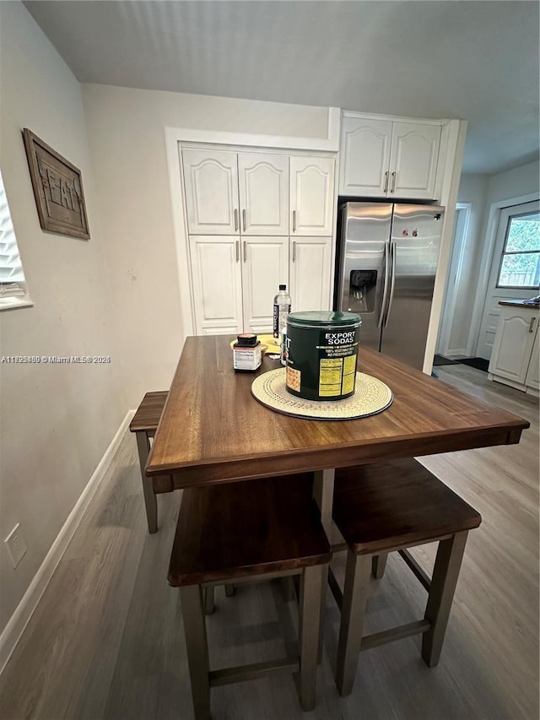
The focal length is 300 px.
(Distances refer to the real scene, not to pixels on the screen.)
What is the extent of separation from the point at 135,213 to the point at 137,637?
8.24 feet

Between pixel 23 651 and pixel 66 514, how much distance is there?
1.75ft

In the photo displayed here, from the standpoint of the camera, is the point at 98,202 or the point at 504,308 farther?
the point at 504,308

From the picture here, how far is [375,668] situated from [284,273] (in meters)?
2.40

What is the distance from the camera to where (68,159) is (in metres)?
1.81

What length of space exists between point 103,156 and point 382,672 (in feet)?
10.5

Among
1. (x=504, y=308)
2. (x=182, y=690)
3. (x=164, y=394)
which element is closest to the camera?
(x=182, y=690)

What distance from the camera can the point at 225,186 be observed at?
2.34 meters

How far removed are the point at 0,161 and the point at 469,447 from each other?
1.90 meters

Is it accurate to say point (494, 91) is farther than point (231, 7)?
Yes

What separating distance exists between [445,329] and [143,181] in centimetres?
437

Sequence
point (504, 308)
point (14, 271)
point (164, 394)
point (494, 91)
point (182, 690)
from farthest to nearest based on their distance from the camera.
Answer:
point (504, 308) > point (494, 91) > point (164, 394) > point (14, 271) > point (182, 690)

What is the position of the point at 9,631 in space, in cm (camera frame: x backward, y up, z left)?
(-104, -95, 91)

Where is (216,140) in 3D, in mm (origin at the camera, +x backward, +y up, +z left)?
(-2252, 1661, 406)

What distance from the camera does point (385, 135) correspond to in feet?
8.19

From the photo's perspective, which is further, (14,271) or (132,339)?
(132,339)

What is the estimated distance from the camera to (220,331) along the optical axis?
2.63 meters

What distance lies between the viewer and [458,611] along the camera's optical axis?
117 centimetres

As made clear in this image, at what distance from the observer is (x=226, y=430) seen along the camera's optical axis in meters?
0.66

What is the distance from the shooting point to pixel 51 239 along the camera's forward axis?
1.55m

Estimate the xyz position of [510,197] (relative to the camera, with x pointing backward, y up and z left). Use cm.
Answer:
(-384, 209, -311)

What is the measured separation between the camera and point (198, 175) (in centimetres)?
229

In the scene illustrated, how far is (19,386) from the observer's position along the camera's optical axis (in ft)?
3.95
